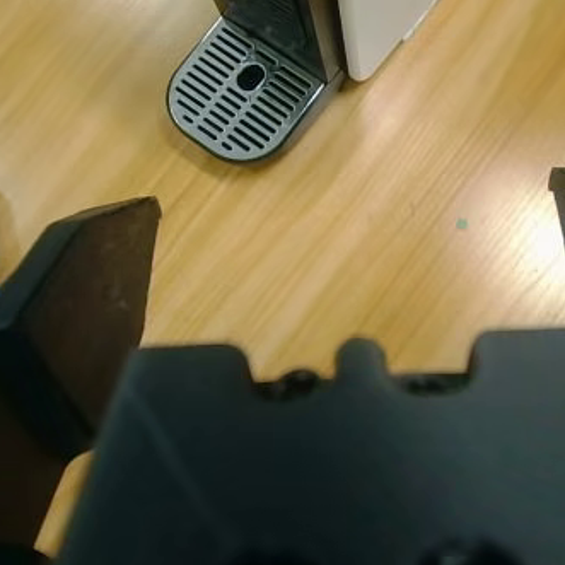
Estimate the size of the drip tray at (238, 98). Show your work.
Real span ≈ 8.3 cm
Edge pixels: (185, 62), (292, 134)
Span in pixels = √((292 − 185)² + (134 − 62)²) = 129 px
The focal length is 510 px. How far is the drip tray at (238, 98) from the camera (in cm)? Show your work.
Distance = focal length × real span ÷ span in pixels = 510 × 8.3 ÷ 129 = 32.8 cm
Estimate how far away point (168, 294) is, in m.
0.314
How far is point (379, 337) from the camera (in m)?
0.302
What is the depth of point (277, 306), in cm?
30.9
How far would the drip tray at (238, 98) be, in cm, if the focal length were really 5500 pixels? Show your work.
Distance = focal length × real span ÷ span in pixels = 5500 × 8.3 ÷ 129 = 353.9 cm
